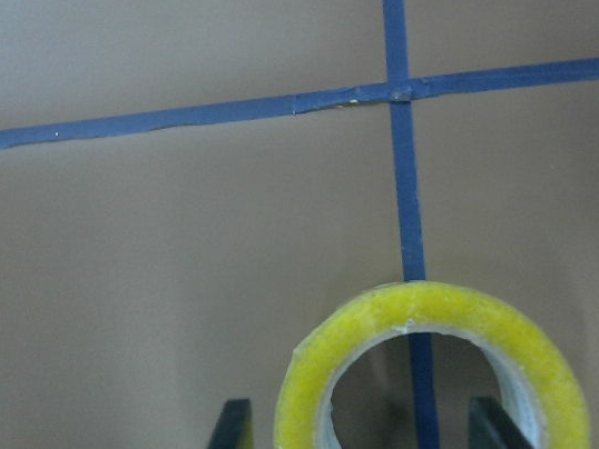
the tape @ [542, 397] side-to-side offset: 6.6 centimetres to the right
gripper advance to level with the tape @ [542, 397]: 2.1 centimetres
